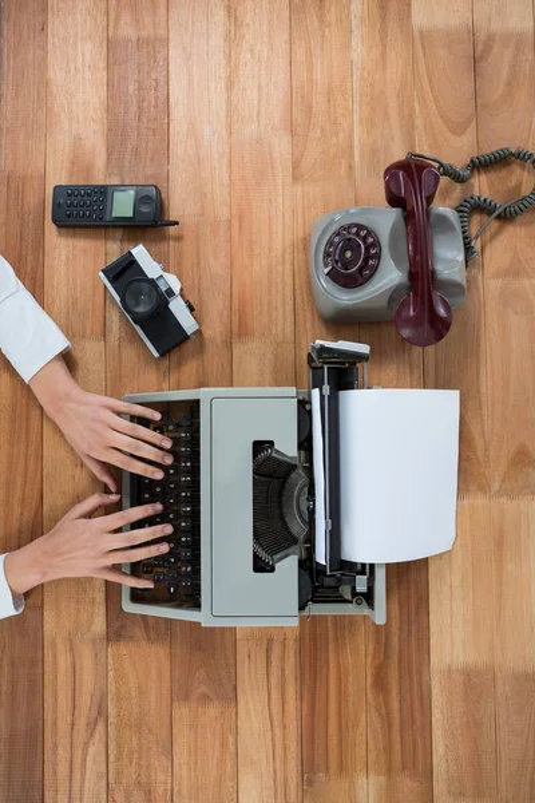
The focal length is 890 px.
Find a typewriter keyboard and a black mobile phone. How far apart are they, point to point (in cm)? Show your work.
Typewriter keyboard: pixel (175, 511), depth ~ 110.5 cm
Black mobile phone: pixel (107, 205), depth ~ 116.5 cm
Offset across the image ~ 40.5 cm
Depth offset = 116.5 - 110.5 = 6.0 cm
Straight-line distance = sqrt(offset across the image**2 + depth offset**2) = sqrt(40.5**2 + 6.0**2) = 40.9 cm
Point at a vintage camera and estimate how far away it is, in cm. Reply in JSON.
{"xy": [150, 300], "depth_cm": 113.1}
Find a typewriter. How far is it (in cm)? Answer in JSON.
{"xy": [253, 505], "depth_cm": 103.7}
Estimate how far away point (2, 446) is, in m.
1.194
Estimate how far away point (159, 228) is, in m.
1.188
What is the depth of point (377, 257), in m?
1.081
